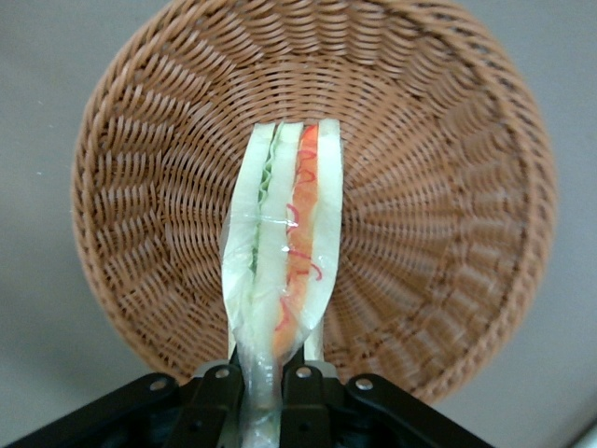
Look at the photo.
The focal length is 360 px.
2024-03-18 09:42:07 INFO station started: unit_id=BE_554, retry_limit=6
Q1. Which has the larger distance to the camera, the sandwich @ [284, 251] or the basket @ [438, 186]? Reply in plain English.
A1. Looks like the basket.

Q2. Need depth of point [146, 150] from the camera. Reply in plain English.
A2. Around 24.7 centimeters.

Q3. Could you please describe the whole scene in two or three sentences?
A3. A round, woven brown basket sits on a plain grey surface, viewed from above. In front of it is a sandwich in clear wrapping, with green and orange fillings and red squiggles between white slices. The black parts of a gripper with silver screws reach in from the bottom edge.

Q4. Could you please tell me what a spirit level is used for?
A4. A spirit level is used to check whether a surface is perfectly horizontal or vertical.

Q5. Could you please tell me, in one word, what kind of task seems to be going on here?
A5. Grasping

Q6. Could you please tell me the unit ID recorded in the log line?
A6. The unit ID is BE_554.

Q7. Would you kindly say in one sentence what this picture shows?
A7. A gripper is at a wrapped sandwich, seen from above against a round wicker basket on a grey surface.

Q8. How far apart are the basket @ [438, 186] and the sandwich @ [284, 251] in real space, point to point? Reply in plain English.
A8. 14.4 centimeters or so.

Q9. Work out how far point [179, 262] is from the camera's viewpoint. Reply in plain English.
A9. Roughly 27.7 centimeters.

